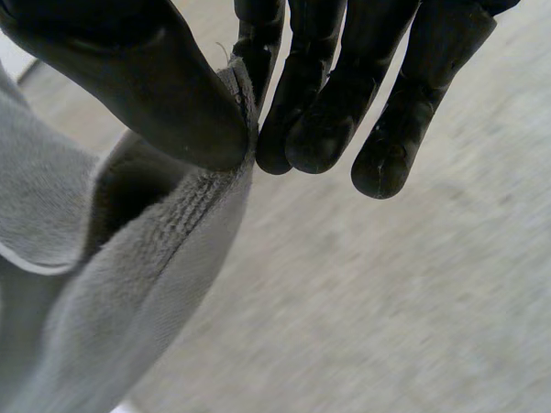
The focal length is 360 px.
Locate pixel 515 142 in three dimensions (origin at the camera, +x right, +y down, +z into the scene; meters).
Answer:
(0.357, -0.095, 0.537)

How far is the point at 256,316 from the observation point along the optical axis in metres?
0.555

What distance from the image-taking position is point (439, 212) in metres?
0.536

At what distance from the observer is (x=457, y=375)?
0.478 metres

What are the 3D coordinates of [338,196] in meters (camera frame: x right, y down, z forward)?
(0.100, -0.016, 0.576)

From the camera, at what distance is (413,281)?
0.520m

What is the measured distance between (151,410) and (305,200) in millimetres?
405

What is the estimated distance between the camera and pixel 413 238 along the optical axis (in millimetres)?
535

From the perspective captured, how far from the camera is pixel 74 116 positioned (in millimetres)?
745

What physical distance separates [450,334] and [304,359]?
0.664 ft

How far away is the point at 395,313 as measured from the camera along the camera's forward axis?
514 millimetres

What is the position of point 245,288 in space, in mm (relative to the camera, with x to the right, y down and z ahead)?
(-48, 130, 570)

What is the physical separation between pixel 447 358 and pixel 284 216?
0.991 ft

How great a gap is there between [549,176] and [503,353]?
0.256 metres

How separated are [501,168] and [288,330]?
0.394 m

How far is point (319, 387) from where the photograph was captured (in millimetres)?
510

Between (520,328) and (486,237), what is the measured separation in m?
0.123

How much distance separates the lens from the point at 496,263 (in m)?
0.502
